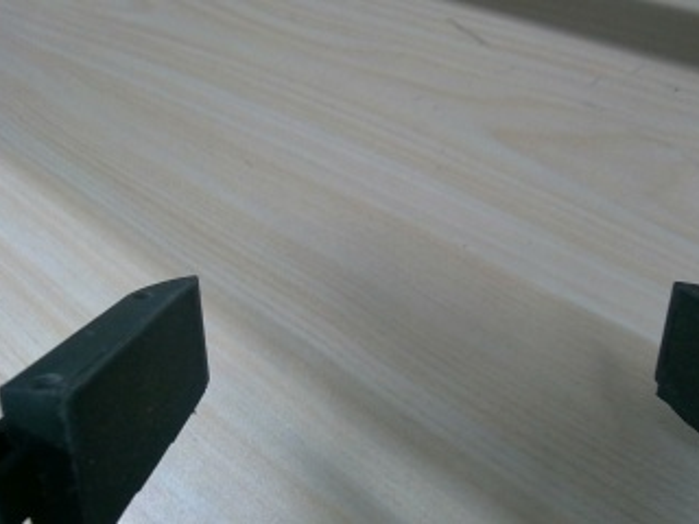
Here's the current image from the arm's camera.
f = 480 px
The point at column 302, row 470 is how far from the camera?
The depth is 12.6 centimetres.
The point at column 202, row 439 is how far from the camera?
The depth is 13.5 centimetres.
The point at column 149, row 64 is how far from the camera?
The depth is 24.2 centimetres.
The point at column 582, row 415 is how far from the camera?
The depth is 12.4 centimetres.
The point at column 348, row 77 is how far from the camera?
The depth is 21.5 centimetres.
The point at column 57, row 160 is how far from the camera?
The depth is 20.9 centimetres.
